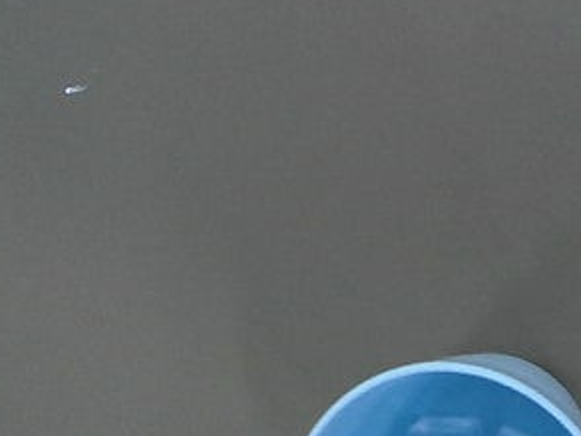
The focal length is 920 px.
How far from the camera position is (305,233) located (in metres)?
0.301

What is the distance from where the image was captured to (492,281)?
0.281 meters

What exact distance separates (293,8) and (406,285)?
98mm

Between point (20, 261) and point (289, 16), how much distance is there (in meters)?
0.128

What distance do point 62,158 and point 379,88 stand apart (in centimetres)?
11.6

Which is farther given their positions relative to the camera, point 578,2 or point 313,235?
point 313,235

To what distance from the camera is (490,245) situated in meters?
0.281

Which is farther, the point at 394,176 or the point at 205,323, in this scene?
the point at 205,323

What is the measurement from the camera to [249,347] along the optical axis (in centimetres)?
30.8

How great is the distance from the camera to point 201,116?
0.314 metres

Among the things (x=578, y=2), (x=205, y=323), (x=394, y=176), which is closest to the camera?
(x=578, y=2)

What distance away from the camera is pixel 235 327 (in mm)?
310

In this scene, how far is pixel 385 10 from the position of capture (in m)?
0.292

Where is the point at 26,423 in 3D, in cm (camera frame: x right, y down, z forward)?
(-8.9, 6.9, 33.6)

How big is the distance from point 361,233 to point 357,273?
0.013 m

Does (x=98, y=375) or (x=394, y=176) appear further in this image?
(x=98, y=375)

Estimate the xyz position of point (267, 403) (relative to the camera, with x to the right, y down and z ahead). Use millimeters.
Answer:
(-7, 59, 306)

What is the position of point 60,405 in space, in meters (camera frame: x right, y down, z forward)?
(-0.077, 0.063, 0.332)

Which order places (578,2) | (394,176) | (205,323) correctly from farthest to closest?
(205,323) > (394,176) > (578,2)

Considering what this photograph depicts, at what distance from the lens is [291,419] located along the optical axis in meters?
0.303

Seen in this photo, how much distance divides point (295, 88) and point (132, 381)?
0.112m

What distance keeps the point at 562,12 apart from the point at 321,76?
0.263ft

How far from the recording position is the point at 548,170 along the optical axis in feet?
0.901
